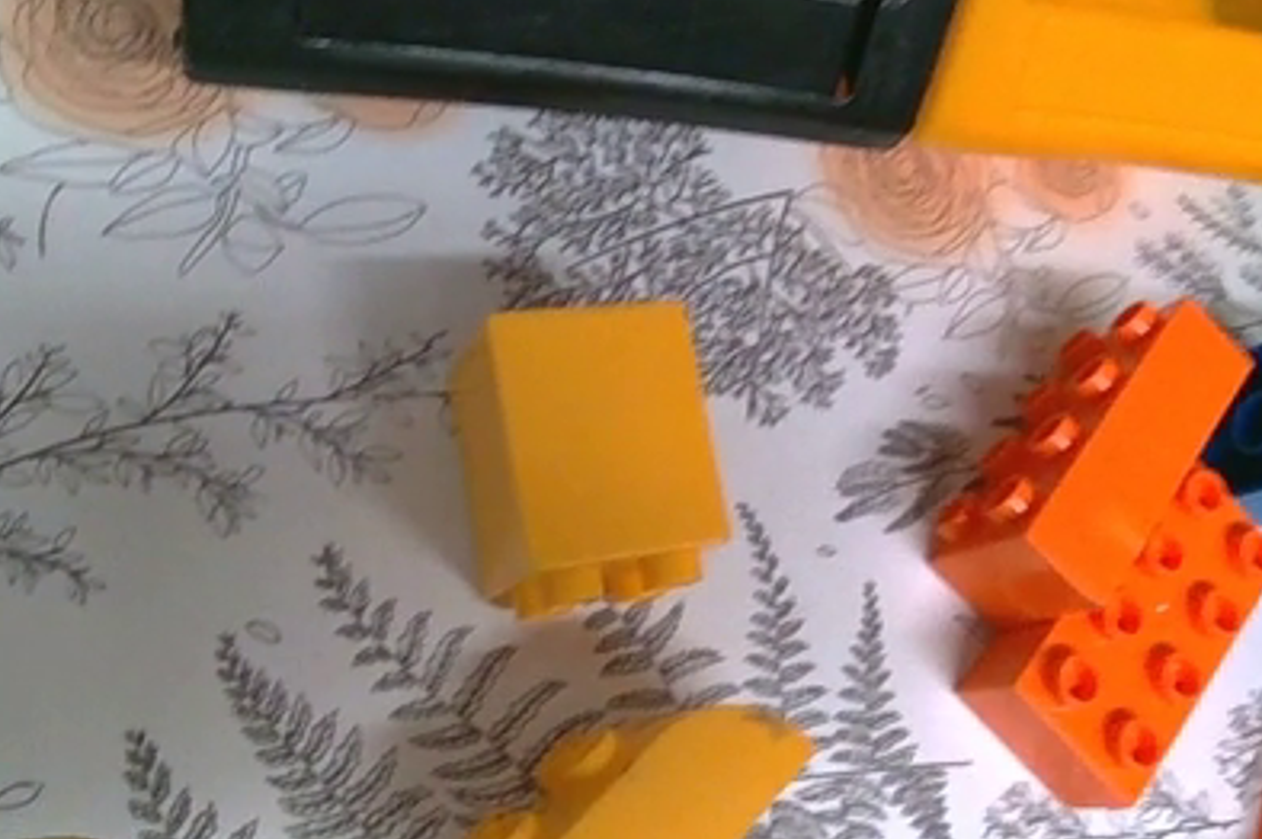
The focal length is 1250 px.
The width of the yellow lego seen at (578,405) is 3.9 centimeters.
The z-distance from the camera to the orange brick seen at (1090,693) is 21.4 centimeters.
